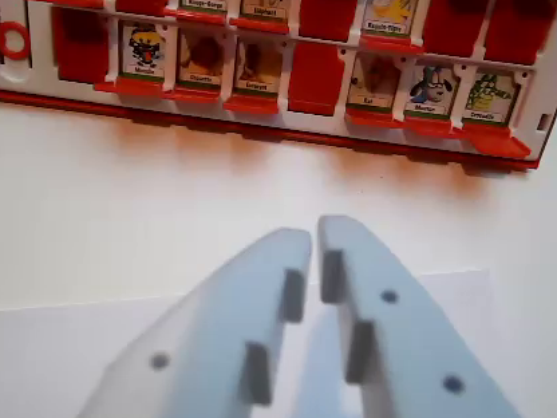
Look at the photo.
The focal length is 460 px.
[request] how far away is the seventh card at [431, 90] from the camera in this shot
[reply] From the viewpoint of this photo, the seventh card at [431, 90] is 24.4 centimetres away.
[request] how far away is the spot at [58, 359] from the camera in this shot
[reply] From the viewpoint of this photo, the spot at [58, 359] is 21.6 centimetres away.
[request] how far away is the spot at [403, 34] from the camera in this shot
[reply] From the viewpoint of this photo, the spot at [403, 34] is 23.1 centimetres away.
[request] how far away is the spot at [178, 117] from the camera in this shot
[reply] From the viewpoint of this photo, the spot at [178, 117] is 26.5 centimetres away.
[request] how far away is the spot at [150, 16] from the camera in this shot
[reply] From the viewpoint of this photo, the spot at [150, 16] is 23.2 centimetres away.
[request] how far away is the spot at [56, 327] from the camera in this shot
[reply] From the viewpoint of this photo, the spot at [56, 327] is 22.2 centimetres away.
